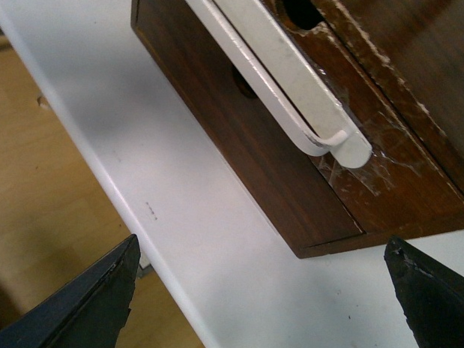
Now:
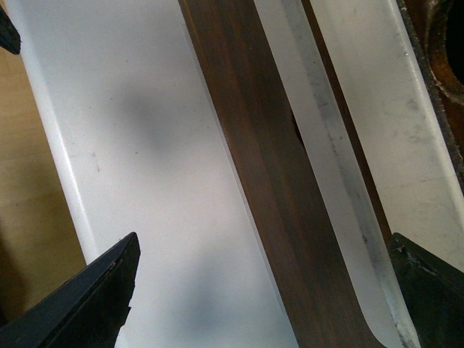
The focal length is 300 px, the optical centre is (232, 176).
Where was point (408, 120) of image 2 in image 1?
[281, 48]
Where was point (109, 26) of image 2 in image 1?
[101, 69]
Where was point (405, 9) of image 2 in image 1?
[262, 2]
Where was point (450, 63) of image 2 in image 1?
[289, 19]
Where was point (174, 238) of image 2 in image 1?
[183, 195]
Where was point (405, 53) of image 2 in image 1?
[269, 19]
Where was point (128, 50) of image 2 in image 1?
[118, 81]
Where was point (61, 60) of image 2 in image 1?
[76, 96]
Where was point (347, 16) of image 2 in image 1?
[240, 12]
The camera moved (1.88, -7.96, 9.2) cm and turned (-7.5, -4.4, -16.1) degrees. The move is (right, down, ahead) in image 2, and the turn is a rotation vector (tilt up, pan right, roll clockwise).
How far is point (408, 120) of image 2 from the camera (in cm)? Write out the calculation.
In image 1: (281, 48)
Lens distortion: small
With the camera's turn undone = (281, 48) rotated by (7.5, 4.4, 16.1) degrees = (351, 20)
Parallax in y = 20 - 120 = -100 px
Pixels from centre = 20 - 176 = -156 px
Depth = (focal length * move down - pixels from centre * move ahead) / parallax = (300 * (-7.96) - (-156) * 9.2) / (-100) = (-2388 - (-1435.2)) / (-100) = -952.8 / (-100) = 9.5 cm
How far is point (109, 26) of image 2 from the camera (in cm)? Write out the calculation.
In image 1: (101, 69)
Lens distortion: small
With the camera's turn undone = (101, 69) rotated by (7.5, 4.4, 16.1) degrees = (161, -5)
Parallax in x = 161 - 109 = 52 px
Pixels from centre = 161 - 232 = -71 px
Depth = (focal length * move right - pixels from centre * move ahead) / parallax = (300 * 1.88 - (-71) * 9.2) / 52 = (564 - (-653.2)) / 52 = 1217.2 / 52 = 23.4 cm
